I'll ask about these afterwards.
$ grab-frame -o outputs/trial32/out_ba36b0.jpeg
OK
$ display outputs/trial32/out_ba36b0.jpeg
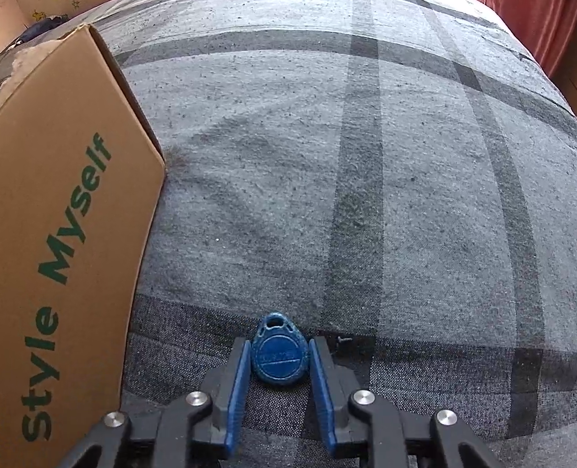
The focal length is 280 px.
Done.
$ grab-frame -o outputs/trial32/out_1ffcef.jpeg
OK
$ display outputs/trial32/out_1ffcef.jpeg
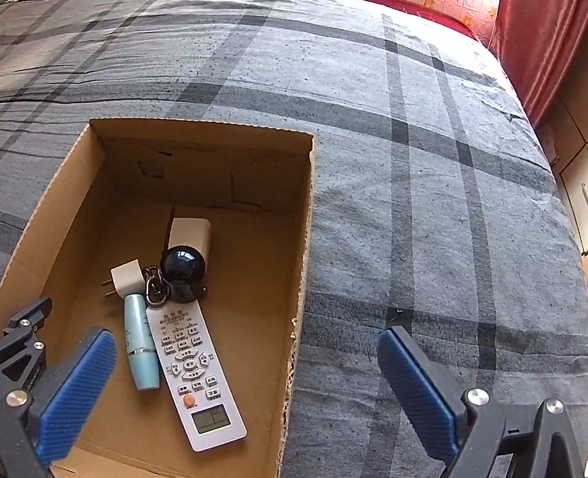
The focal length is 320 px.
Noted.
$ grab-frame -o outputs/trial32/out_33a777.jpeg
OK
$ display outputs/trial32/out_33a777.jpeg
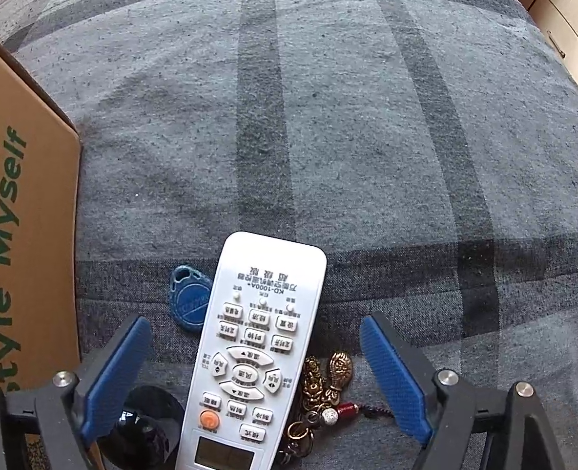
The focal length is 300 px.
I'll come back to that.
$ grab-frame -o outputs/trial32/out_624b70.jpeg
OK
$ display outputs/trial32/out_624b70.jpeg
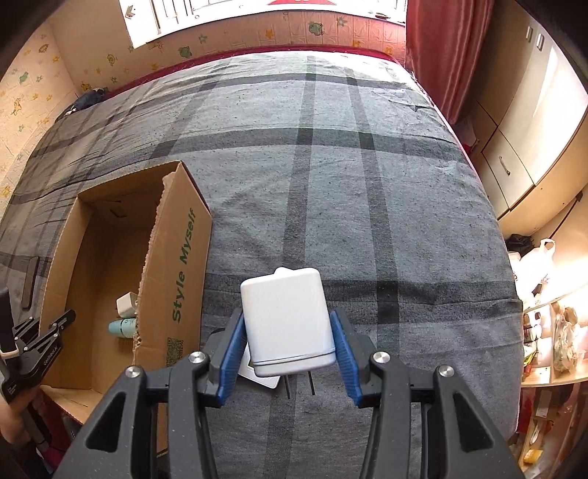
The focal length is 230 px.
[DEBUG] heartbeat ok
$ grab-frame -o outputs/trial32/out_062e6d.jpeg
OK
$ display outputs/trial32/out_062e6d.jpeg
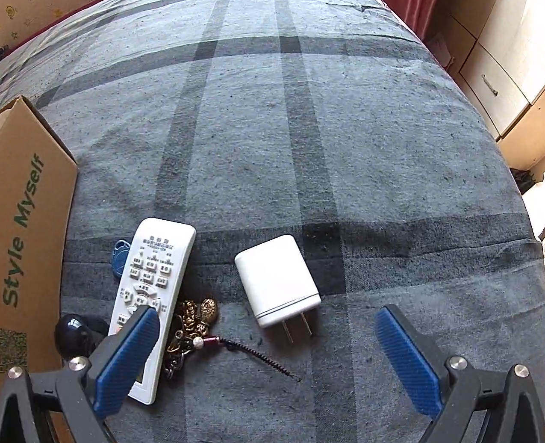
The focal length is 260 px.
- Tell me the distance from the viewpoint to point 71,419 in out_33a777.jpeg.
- The camera is 4.9 cm from point 71,419 in out_33a777.jpeg.
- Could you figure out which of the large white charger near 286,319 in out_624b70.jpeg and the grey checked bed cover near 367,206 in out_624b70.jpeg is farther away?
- The grey checked bed cover lies farther out.
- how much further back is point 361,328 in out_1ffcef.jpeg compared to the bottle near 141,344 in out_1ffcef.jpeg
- Just about 6.2 cm.
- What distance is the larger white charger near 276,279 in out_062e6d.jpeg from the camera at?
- Estimated at 16.0 cm.
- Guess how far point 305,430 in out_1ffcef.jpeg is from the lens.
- 24.1 cm, roughly.
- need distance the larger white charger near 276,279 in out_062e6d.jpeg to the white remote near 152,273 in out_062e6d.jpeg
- About 8.6 cm.
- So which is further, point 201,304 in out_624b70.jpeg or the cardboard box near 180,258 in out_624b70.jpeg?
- It's point 201,304 in out_624b70.jpeg.
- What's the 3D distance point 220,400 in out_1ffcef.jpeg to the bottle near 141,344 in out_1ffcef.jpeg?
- About 8.0 cm apart.
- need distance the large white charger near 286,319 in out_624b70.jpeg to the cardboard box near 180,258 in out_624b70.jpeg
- Best guess: 16.3 cm.
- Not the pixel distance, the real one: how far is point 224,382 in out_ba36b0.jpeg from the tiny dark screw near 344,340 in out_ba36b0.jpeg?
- About 6.2 cm.
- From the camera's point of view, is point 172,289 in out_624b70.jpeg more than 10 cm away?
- Yes
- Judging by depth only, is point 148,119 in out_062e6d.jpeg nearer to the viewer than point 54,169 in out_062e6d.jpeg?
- No
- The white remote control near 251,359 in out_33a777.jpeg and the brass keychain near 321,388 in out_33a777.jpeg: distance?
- Estimated: 4.0 cm.
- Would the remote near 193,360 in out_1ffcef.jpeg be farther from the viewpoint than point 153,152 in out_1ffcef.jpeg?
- No
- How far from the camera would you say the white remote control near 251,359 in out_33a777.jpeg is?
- About 12.1 cm.
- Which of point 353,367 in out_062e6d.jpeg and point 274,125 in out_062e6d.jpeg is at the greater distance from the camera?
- Point 274,125 in out_062e6d.jpeg is deeper.
